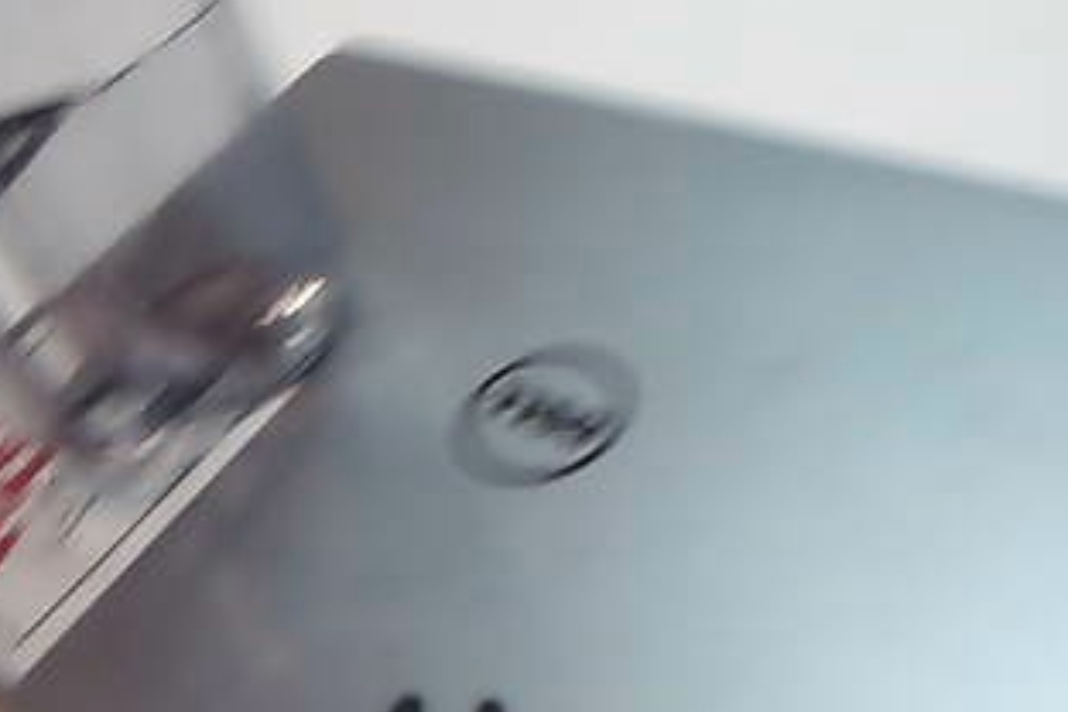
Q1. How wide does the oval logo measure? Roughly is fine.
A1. Approx. 45 mm.

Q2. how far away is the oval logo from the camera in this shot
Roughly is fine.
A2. Approx. 364 mm.

